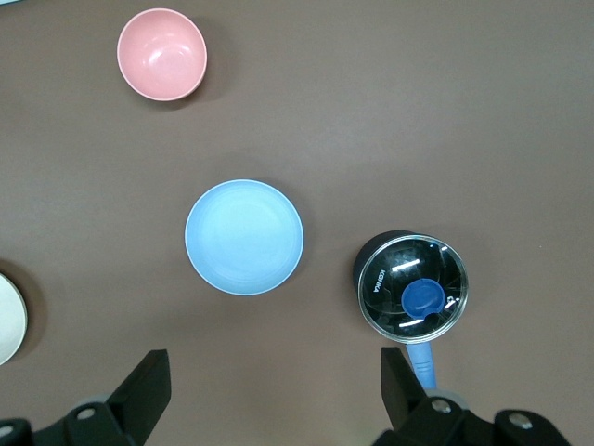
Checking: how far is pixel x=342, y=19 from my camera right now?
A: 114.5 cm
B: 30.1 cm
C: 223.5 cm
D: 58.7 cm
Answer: D: 58.7 cm
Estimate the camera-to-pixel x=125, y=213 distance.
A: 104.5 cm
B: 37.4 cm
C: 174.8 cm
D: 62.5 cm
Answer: D: 62.5 cm
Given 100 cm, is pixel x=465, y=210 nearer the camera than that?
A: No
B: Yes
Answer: B: Yes
